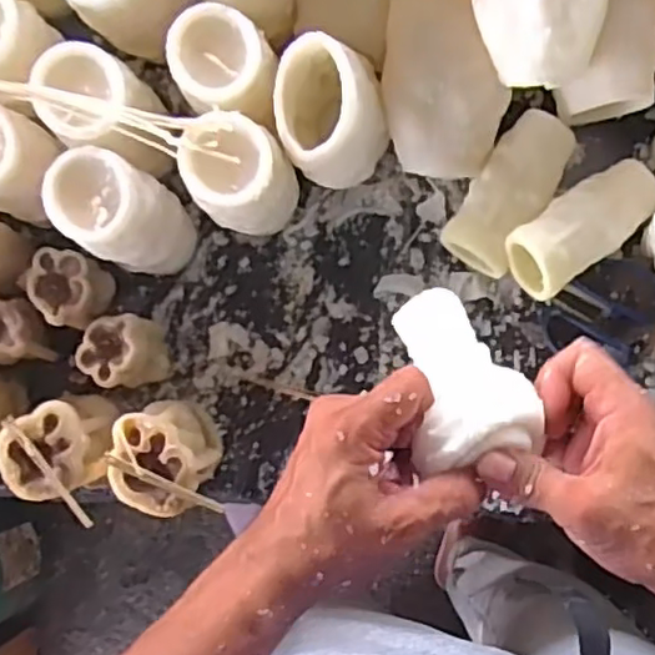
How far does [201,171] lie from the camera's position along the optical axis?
517mm

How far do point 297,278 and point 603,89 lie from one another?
10.17 inches

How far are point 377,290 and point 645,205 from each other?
8.11 inches

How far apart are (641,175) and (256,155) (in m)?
0.268

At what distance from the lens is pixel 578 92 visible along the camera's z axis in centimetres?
54.3

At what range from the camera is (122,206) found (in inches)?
20.97

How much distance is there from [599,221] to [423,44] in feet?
0.549

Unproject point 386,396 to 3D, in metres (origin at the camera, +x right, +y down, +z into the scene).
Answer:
(0.029, 0.034, 0.371)

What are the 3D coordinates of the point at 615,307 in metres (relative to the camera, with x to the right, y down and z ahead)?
(0.214, -0.014, 0.557)

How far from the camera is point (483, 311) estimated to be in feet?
1.944

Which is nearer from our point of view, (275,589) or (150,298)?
(275,589)

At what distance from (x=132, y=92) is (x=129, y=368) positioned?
7.09 inches

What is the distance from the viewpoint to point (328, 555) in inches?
14.45

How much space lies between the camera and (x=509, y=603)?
2.668 feet

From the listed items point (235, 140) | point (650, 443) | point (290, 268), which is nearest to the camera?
point (650, 443)

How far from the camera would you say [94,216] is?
530mm

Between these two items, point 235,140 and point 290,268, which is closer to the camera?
point 235,140

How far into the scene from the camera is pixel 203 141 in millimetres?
521

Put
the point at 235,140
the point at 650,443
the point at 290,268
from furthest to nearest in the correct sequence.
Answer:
1. the point at 290,268
2. the point at 235,140
3. the point at 650,443

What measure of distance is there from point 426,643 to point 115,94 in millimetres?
423

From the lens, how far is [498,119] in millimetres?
567

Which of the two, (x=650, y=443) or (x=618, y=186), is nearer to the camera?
(x=650, y=443)

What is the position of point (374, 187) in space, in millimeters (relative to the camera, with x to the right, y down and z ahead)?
(39, -104, 614)
